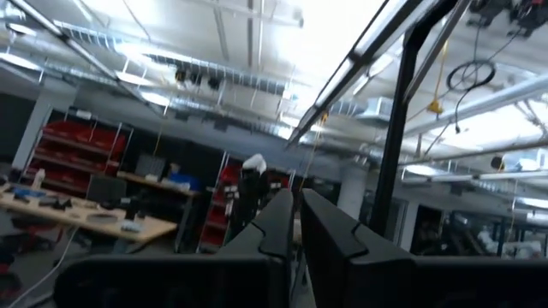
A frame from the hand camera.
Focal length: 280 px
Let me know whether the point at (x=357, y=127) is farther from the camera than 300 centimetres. yes
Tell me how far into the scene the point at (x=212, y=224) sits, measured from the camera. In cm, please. 437.6 centimetres
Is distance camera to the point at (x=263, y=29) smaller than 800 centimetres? yes
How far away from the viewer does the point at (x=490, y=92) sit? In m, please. 3.015 metres
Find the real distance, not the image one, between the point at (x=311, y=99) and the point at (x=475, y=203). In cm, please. 363.7 centimetres
